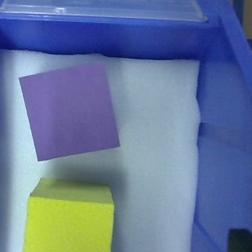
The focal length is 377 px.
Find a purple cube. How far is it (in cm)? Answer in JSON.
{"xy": [70, 113], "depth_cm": 27.3}
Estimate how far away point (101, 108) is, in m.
0.272
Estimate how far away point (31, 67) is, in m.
0.315
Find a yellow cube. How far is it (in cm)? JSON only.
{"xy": [67, 247], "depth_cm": 25.3}
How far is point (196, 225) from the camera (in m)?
0.301
